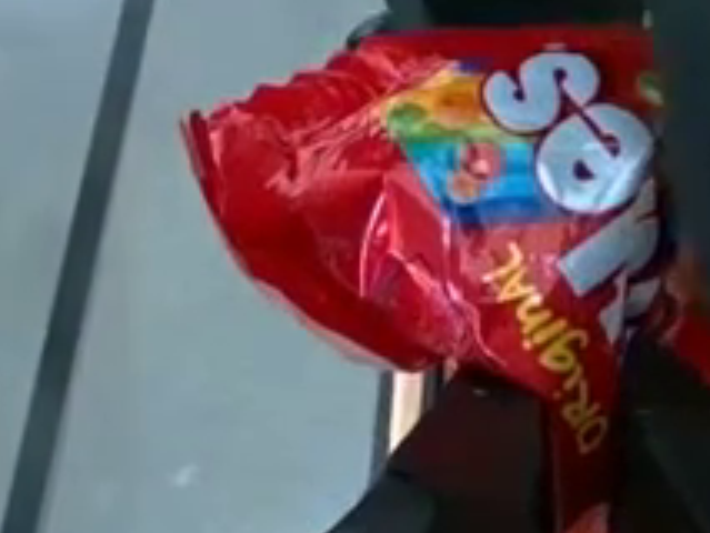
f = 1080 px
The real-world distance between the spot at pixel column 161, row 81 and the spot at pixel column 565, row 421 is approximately 1.82 m.
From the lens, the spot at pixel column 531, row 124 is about 0.09 m away.
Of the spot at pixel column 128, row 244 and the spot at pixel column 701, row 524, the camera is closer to the spot at pixel column 701, row 524.
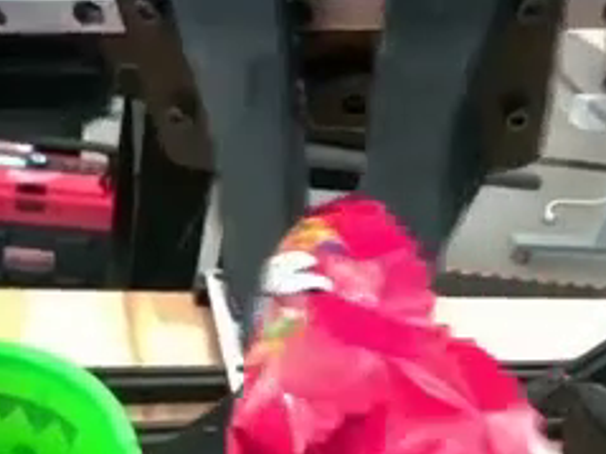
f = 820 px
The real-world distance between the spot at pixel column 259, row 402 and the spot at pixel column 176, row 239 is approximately 0.69 m.
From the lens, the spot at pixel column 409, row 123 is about 0.12 m away.
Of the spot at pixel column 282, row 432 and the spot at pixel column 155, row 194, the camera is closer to the spot at pixel column 282, row 432.
